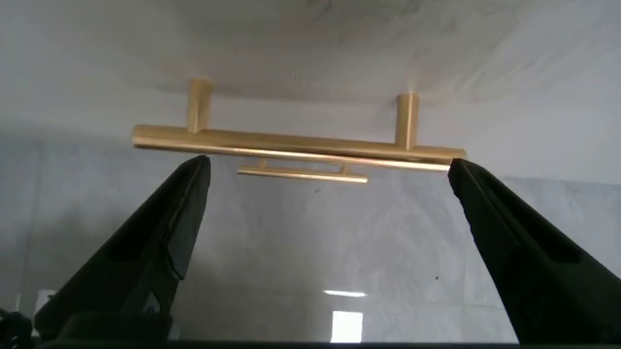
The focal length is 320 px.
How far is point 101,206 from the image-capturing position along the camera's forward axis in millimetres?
500

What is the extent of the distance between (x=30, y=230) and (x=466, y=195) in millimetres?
643

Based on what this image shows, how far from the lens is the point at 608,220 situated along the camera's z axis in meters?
0.502

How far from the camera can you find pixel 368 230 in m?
0.501

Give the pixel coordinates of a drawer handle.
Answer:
[290,145]

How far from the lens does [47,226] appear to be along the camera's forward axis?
0.504 m

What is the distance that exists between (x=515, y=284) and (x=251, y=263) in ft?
1.494

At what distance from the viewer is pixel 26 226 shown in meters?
0.504

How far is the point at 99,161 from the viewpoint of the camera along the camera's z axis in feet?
1.624

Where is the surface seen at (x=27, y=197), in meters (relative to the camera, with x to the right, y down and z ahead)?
(-0.448, 0.039, 0.501)

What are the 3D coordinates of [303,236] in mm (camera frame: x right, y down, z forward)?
(-9, 99, 500)

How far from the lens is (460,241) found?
502 mm

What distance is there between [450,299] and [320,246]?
0.224 metres

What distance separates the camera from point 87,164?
49.6cm

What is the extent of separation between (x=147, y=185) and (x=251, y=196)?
0.166 meters
